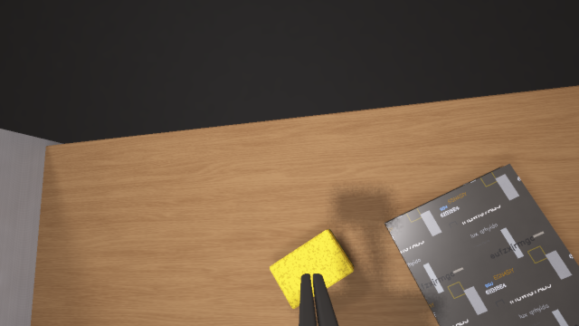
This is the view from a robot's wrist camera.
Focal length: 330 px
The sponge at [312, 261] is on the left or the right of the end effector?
Right.
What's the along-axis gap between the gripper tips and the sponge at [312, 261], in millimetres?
About 211 mm.
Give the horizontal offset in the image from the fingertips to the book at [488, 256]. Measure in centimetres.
20.8 cm to the right.
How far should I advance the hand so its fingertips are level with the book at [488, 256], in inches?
About 6.9 in.
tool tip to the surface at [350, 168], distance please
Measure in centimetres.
About 30.4 cm.
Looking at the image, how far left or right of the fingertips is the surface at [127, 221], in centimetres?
23.9 cm to the left.
